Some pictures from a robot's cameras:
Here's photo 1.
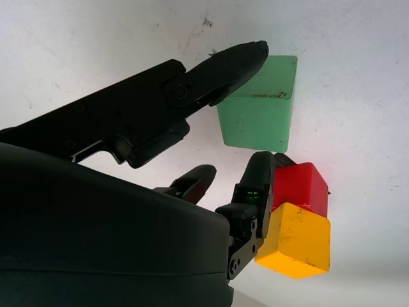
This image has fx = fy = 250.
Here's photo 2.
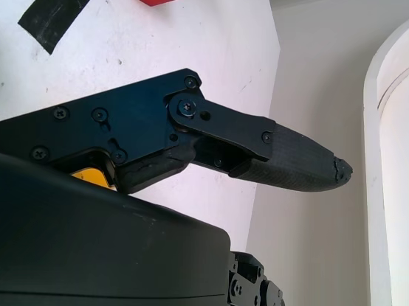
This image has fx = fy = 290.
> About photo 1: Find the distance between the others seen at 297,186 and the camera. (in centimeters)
23.8
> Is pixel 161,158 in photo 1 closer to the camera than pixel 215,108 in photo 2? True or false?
false
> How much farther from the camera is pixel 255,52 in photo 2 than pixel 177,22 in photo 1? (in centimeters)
56.3
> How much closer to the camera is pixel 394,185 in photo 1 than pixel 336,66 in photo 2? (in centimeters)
73.5
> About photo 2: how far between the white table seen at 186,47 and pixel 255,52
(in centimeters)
36.2
